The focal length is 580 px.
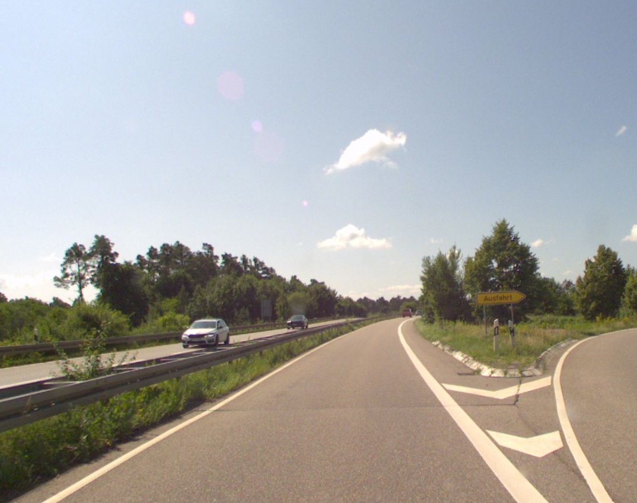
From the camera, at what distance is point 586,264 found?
219 feet

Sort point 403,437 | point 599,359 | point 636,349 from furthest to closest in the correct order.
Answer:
point 636,349
point 599,359
point 403,437

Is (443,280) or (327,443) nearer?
(327,443)

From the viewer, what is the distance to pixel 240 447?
264 inches

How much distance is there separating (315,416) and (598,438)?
13.5ft

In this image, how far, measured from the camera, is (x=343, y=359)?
19207mm

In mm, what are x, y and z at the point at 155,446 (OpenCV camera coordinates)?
(-1945, 2346, 6958)

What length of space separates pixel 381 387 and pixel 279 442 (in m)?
5.28

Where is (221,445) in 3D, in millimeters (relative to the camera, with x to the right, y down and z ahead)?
(-1128, 2288, 6770)

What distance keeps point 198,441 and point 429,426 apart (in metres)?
3.04

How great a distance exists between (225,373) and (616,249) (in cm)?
6321

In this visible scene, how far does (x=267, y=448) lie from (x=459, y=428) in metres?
2.59

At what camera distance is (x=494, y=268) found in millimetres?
33541

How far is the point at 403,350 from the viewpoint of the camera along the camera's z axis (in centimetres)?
2283

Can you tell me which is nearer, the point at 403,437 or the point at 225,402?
the point at 403,437

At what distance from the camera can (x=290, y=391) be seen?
11730 millimetres

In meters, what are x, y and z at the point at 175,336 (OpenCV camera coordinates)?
(-8.98, 5.40, 37.30)

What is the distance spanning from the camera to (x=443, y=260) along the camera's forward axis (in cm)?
4424

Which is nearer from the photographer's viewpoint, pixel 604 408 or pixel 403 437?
pixel 403 437

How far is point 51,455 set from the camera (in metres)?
6.15

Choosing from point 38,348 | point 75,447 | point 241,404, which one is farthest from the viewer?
point 38,348

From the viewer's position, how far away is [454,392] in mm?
10464

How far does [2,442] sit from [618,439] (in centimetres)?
670
